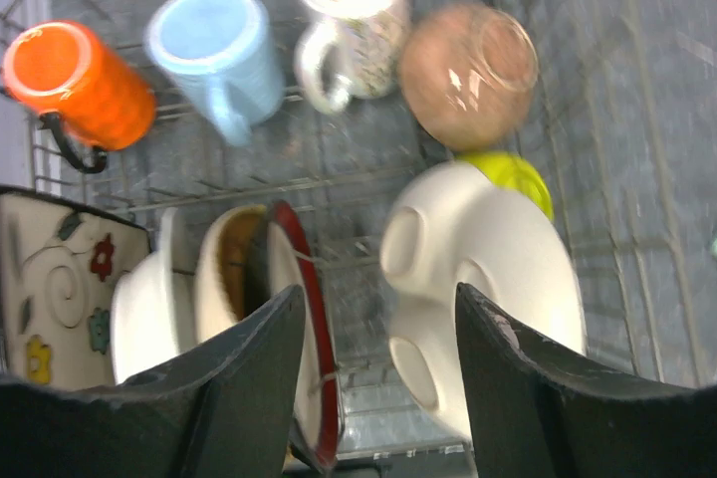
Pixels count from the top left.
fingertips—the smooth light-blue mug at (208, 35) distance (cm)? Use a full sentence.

The gap from the gripper tips to the smooth light-blue mug at (208, 35) is around 31.9 centimeters.

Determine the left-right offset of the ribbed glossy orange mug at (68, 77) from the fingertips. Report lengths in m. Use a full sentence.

The horizontal offset in the image from the tool tip to the ribbed glossy orange mug at (68, 77) is 0.258 meters to the left.

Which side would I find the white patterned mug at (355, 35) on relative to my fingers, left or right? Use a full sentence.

To center on the white patterned mug at (355, 35), the arm must translate left.

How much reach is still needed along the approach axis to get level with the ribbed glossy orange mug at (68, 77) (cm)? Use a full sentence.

Ignoring sideways offset, the ribbed glossy orange mug at (68, 77) is ahead of the fingertips along the tool axis by 25.0 centimeters.

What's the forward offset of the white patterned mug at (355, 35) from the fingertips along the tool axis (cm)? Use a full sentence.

In the gripper's forward direction, the gap from the tips to the white patterned mug at (355, 35) measures 25.8 centimeters.

